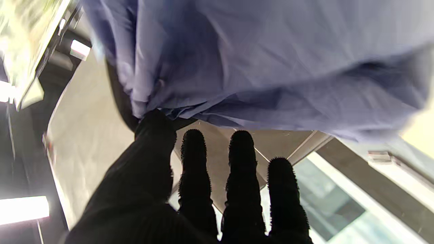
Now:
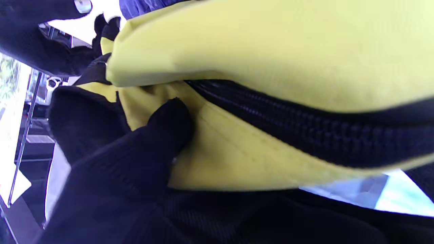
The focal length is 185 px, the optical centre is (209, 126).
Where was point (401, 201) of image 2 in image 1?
[367, 231]
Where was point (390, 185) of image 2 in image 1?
[364, 214]
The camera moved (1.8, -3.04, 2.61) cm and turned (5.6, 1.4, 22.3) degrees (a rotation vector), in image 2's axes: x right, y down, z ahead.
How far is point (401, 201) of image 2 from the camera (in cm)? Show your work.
In image 1: (367, 231)
Lens distortion: too large to triangulate
Estimated depth: about 36.1 cm
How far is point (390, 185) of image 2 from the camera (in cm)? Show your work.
In image 1: (364, 214)
Lens distortion: small
Corrected for the turn = (364, 214) rotated by (-5.6, -1.4, -22.3) degrees = (387, 167)
Shift in y = 167 - 185 = -18 px
Pixels from centre = 167 - 126 = 41 px
Depth = (focal length * move down - pixels from centre * move ahead) / shift = (185 * (-3.04) - 41 * 2.61) / (-18) = (-562.4 - 107.01) / (-18) = -669.41 / (-18) = 37.2 cm
